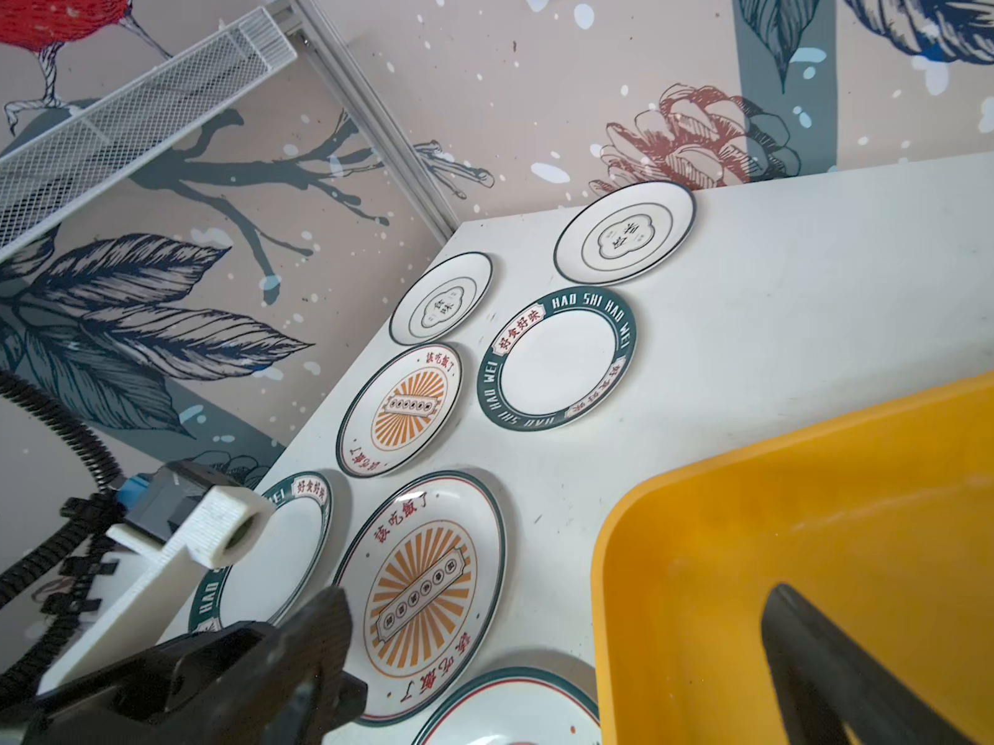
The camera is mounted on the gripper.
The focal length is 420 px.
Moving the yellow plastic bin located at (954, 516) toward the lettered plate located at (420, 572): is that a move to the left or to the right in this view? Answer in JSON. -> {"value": "left"}
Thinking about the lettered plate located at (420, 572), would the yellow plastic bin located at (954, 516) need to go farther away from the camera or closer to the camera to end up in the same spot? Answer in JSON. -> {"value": "farther"}
